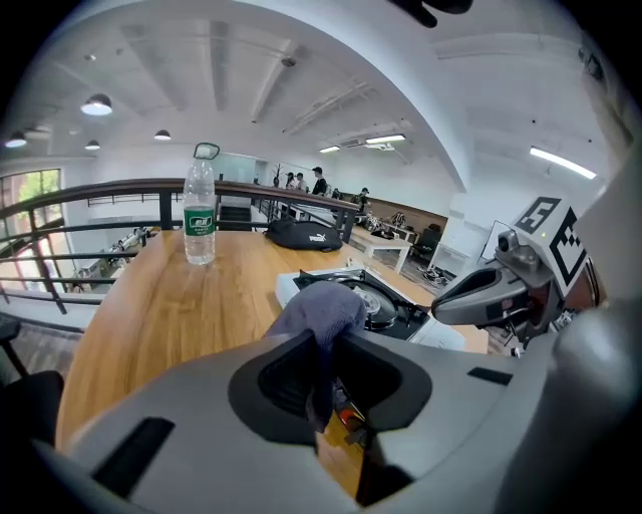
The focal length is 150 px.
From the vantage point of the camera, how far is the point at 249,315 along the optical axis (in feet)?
0.917

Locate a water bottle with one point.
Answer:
(200, 217)

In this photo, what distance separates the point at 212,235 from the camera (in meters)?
0.389

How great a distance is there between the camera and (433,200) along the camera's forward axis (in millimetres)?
3394

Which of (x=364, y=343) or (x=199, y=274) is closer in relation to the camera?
(x=364, y=343)

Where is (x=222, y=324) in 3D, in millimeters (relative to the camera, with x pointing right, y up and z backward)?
(-188, -128, -240)

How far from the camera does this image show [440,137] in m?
1.343

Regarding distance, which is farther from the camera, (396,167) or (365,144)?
(396,167)

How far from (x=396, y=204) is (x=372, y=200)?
0.903 metres

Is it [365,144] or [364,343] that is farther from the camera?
[365,144]

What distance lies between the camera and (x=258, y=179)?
5.107 m

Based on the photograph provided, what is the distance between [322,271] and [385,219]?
184.46 inches

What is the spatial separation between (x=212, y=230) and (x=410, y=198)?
4.794 metres

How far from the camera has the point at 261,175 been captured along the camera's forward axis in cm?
509.5

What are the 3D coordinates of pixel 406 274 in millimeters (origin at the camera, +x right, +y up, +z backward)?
(1699, -367, -2826)

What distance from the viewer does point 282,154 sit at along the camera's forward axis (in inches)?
190.25

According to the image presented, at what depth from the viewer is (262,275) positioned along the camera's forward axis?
421mm

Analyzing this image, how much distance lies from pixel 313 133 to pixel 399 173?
3338mm
